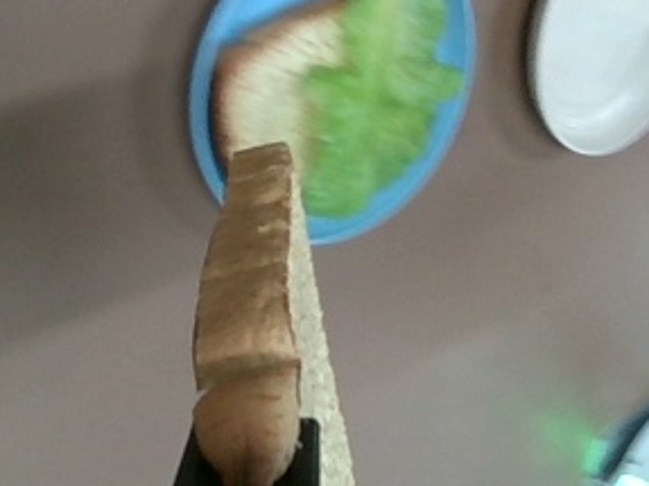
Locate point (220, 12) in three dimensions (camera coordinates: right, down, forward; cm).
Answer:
(-5.4, -12.1, 44.7)

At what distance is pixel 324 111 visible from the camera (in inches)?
19.66

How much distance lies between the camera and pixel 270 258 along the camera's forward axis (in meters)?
0.167

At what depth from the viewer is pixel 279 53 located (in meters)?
0.469

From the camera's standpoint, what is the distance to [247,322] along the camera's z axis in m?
0.149

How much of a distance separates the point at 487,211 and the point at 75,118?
0.350 m

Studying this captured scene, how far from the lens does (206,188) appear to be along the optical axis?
19.96 inches

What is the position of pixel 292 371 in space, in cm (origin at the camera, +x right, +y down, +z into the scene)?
(-0.5, 2.0, 14.5)

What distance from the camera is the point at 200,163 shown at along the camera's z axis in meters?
0.479

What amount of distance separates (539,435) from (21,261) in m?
0.575

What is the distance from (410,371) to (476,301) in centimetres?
7.8

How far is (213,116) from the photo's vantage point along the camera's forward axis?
464 mm

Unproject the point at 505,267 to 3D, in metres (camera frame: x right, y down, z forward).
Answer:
(0.147, 0.019, 0.724)

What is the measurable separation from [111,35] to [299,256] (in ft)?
0.945

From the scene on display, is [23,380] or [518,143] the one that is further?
[518,143]

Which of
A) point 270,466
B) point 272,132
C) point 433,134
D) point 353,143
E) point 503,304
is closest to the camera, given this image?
point 270,466

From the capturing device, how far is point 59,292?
0.475 m

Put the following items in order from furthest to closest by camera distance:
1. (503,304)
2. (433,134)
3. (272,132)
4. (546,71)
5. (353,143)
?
1. (503,304)
2. (546,71)
3. (433,134)
4. (353,143)
5. (272,132)

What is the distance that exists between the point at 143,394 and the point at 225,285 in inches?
15.74

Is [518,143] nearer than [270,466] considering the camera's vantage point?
No

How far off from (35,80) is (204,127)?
94 mm

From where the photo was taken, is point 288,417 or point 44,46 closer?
point 288,417

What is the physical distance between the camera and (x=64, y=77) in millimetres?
425
